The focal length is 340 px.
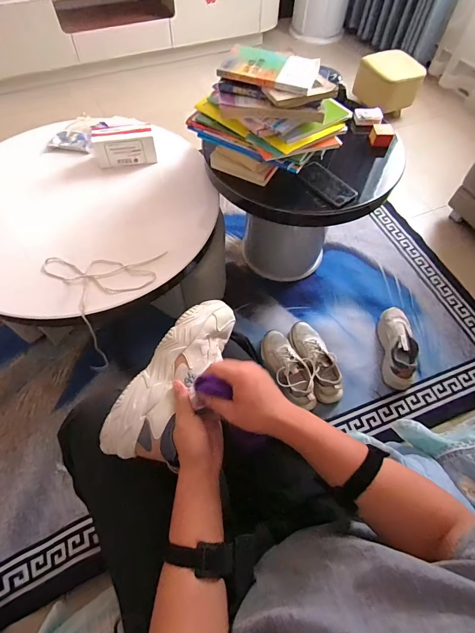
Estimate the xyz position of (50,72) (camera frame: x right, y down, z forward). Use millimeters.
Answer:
(-1064, -1393, 1962)

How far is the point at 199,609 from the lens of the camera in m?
0.395

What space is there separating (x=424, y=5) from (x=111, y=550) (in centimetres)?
277.2

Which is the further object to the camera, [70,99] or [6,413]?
[70,99]

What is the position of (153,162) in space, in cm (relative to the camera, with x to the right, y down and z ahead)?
(-25.9, -47.7, 106.6)

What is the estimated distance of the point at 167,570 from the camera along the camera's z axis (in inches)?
16.38

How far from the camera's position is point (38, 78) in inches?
76.90

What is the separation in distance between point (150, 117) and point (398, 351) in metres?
2.180

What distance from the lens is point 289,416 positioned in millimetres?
456

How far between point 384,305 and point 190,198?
835 mm

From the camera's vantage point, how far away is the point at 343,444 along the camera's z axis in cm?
44.3

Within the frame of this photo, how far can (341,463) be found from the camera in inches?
17.21

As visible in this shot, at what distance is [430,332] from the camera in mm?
1277

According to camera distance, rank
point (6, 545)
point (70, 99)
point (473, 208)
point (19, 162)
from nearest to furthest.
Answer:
1. point (6, 545)
2. point (19, 162)
3. point (473, 208)
4. point (70, 99)

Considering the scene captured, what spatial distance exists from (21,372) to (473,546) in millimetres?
1260

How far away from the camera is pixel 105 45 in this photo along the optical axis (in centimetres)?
199.2

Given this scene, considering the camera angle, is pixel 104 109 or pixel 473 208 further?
pixel 104 109

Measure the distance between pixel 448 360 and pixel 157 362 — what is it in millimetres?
1136

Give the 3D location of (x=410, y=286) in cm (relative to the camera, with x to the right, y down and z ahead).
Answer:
(70.1, -12.3, 139.1)

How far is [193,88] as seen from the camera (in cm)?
226.4

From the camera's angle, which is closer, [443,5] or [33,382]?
[33,382]

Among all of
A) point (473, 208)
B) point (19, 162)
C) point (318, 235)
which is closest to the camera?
point (19, 162)

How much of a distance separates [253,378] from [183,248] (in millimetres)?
538
